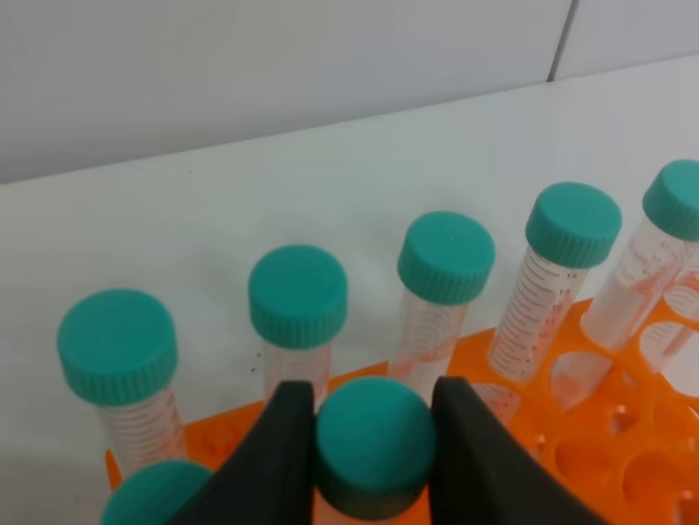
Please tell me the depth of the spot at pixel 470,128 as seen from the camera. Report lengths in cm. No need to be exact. About 38 centimetres from the camera.
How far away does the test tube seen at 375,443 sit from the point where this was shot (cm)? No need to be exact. It's about 10 centimetres away.
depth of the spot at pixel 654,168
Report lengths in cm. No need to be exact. About 37 centimetres.
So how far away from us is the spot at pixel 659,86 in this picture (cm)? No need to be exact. 43 centimetres, roughly.
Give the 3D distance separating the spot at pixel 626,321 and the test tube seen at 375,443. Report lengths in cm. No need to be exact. Around 11 centimetres.
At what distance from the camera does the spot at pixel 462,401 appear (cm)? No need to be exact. Its depth is about 10 centimetres.
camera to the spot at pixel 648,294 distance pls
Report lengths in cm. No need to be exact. Close to 18 centimetres.
